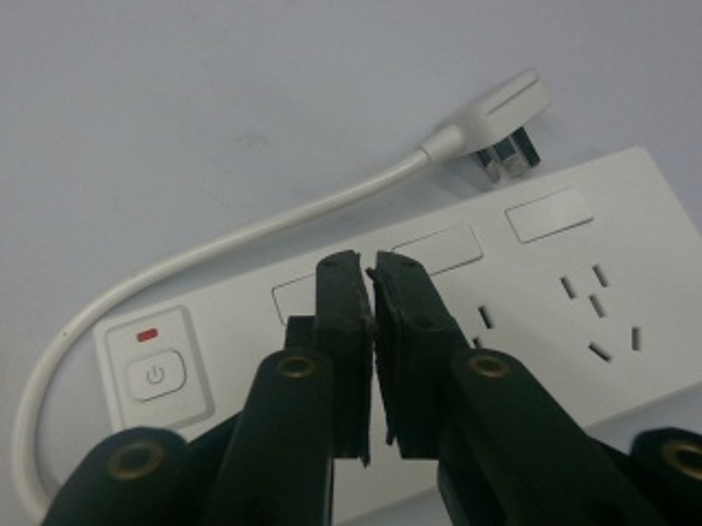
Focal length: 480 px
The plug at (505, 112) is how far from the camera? The plug at (505, 112) sits about 0.177 meters away.
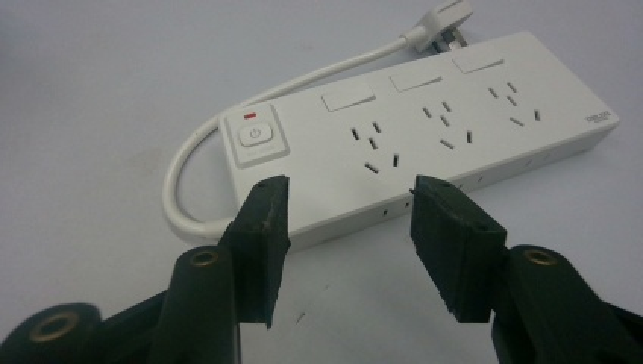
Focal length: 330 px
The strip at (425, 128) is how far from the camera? The strip at (425, 128) sits about 0.181 meters away.
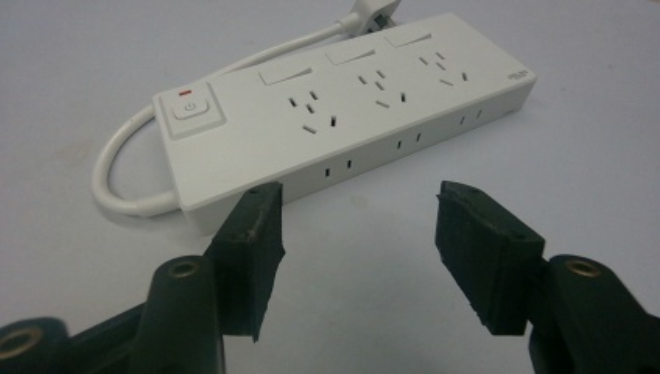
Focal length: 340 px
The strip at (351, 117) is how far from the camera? The strip at (351, 117) sits about 0.179 meters away.
